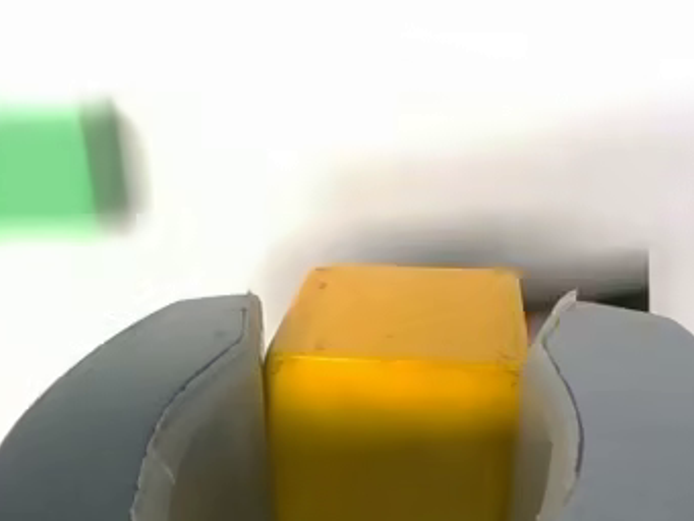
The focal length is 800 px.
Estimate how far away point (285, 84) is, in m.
0.257
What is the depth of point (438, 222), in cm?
27.2
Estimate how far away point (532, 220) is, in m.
0.270
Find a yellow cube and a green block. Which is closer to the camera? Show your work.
Yellow cube: pixel (440, 395), depth ≈ 11.2 cm
Green block: pixel (43, 171), depth ≈ 23.6 cm
Compare the depths: 11.2 < 23.6
Closer to the camera: yellow cube
